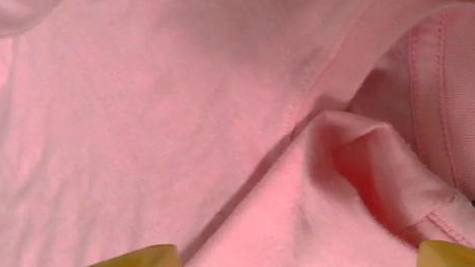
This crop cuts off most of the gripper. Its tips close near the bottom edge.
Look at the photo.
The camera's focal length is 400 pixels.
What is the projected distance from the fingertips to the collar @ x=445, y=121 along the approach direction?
Depth-wise, along the approach, the collar @ x=445, y=121 lies in front of the fingers by 4.8 cm.

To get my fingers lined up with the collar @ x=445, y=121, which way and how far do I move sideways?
Measured sideways from the fingers, the position of the collar @ x=445, y=121 is 4.9 cm right.

